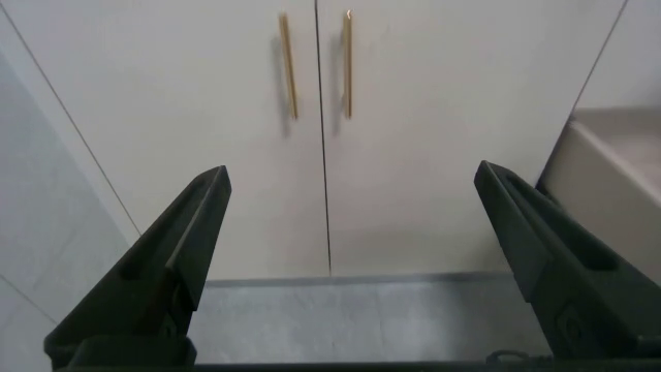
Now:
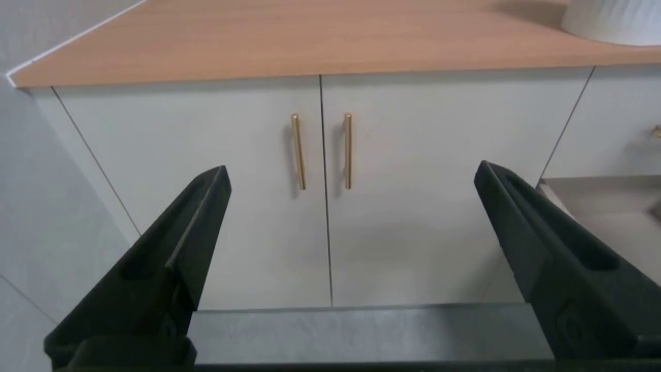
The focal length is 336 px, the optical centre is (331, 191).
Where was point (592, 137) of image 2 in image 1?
[637, 55]
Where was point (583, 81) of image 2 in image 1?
out of view
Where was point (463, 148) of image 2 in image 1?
[483, 67]
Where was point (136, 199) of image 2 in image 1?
[102, 136]
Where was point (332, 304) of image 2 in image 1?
[330, 273]
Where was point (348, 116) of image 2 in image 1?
[348, 17]
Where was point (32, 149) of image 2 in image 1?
out of view
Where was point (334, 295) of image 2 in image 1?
[332, 262]
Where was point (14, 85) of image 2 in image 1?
out of view
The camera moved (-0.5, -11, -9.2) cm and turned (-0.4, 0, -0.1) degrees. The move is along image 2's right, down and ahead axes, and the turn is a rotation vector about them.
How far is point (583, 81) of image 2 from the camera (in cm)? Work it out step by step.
Match in image 1: out of view, so can't triangulate
Depth ≈ 49.8 cm
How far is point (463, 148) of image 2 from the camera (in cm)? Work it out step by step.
Match in image 1: (483, 67)
Lens distortion: small
Without the rotation = (483, 67) rotated by (0.4, 0, 0.1) degrees = (484, 65)
Parallax in y = 65 − 148 = -83 px
Pixels from centre = 65 − 191 = -126 px
Depth = (focal length × move down − pixels from centre × move ahead) ÷ parallax = (336 × (-11) − (-126) × (-9.2)) ÷ (-83) = (-3696 − 1159.2) ÷ (-83) = -4855.2 ÷ (-83) = 58.5 cm
